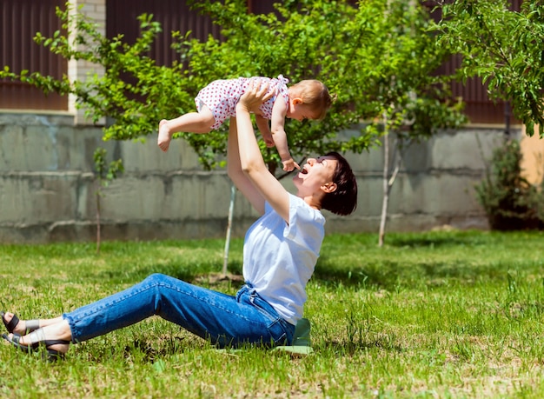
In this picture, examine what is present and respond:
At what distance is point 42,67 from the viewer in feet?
73.9

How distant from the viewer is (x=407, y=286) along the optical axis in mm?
15216

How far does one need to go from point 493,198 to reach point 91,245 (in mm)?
9070

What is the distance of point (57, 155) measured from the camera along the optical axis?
74.3 feet

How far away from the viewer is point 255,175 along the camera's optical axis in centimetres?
809

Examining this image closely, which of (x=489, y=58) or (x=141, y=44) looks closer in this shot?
(x=489, y=58)

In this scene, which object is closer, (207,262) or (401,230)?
(207,262)

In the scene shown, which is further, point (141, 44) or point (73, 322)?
point (141, 44)

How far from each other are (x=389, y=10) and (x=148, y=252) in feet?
15.8

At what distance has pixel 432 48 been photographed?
17.6m

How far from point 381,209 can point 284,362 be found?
18.8 metres

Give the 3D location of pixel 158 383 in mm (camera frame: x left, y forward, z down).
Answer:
(555, 7316, 901)

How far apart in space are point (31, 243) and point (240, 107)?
47.4ft

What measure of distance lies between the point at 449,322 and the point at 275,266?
129 inches

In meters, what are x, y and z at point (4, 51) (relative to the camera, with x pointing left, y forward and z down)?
(3.96, 22.16, -2.19)

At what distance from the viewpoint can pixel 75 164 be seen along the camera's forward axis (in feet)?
74.8

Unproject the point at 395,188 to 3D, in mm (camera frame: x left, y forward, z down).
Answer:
(-2228, 26920, -203)

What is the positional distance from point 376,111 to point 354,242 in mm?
8070

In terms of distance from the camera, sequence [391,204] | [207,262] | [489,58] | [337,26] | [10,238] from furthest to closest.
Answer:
[391,204] > [10,238] > [207,262] > [337,26] > [489,58]

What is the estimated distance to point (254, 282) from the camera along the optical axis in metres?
8.42

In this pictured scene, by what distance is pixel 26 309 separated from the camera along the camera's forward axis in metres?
11.6

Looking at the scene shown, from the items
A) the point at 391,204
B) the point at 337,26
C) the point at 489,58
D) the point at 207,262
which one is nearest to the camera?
the point at 489,58

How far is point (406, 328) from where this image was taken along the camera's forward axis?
10.8m
